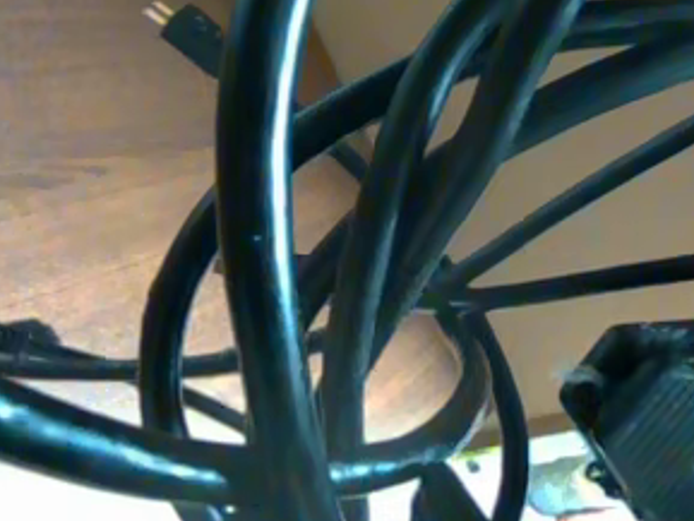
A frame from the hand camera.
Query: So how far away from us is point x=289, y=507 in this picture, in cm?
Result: The estimated depth of point x=289, y=507 from the camera is 8.7 cm.
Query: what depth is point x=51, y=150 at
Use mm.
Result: The depth of point x=51, y=150 is 582 mm.
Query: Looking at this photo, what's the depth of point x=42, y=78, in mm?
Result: Point x=42, y=78 is at a depth of 599 mm.
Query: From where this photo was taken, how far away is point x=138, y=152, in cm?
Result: In this image, the depth of point x=138, y=152 is roughly 64.4 cm.
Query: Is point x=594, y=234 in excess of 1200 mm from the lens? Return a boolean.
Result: false
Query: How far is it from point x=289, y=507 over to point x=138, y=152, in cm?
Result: The segment joining point x=289, y=507 and point x=138, y=152 has a length of 59.3 cm.
